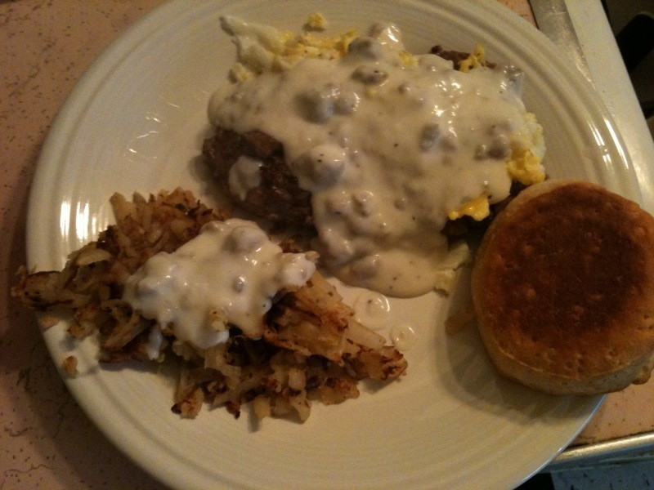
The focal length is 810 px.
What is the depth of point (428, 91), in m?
0.352
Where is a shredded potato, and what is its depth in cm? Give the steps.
Position in the image: (235, 365)
Edges: (22, 270), (391, 378)
Size in the image = √((391 - 22)² + (378 - 270)²) = 384 px
True size ≈ 14.8 cm
Depth = focal length × true size / size in the image = 810 × 14.8 / 384 = 31.2 cm
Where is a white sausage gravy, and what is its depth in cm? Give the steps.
Position in the image: (382, 150)
Edges: (221, 89), (500, 199)
Size in the image = √((500 - 221)² + (199 - 89)²) = 300 px
True size ≈ 13.0 cm
Depth = focal length × true size / size in the image = 810 × 13.0 / 300 = 35.1 cm
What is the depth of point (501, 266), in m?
0.325
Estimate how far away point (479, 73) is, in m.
0.365
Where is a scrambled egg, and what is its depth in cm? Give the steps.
Position in the image: (333, 47)
Edges: (225, 18), (544, 170)
Size in the image = √((544 - 225)² + (170 - 18)²) = 353 px
True size ≈ 16.5 cm
Depth = focal length × true size / size in the image = 810 × 16.5 / 353 = 37.9 cm
